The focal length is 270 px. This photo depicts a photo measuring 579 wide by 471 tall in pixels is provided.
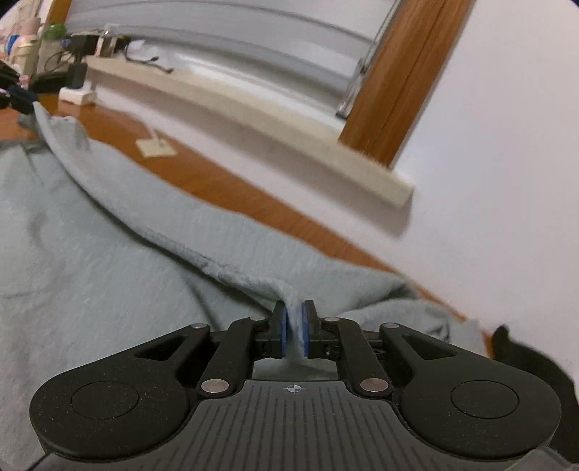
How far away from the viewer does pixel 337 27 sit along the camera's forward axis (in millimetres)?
329

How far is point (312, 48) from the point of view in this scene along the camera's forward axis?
358mm

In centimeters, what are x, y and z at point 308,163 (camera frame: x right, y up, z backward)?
(1.7, 11.3, -36.1)

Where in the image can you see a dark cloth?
[525,366]

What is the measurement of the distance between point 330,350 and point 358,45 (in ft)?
1.419

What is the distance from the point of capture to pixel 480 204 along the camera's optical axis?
0.285 m

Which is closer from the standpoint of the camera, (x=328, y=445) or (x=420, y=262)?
(x=328, y=445)

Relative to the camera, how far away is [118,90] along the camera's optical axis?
43.9cm

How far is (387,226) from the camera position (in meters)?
0.349

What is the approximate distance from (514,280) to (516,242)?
0.193 ft

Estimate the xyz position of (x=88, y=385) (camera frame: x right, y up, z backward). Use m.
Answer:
(-0.050, -0.034, -0.044)

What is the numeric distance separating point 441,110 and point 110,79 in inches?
26.20

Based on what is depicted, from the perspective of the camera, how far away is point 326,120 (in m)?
0.410

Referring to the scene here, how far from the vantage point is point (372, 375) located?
6.1cm

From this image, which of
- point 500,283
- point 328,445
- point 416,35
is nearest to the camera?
point 328,445

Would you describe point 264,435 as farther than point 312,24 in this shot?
No

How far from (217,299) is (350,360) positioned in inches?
4.07

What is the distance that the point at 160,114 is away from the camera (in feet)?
1.389
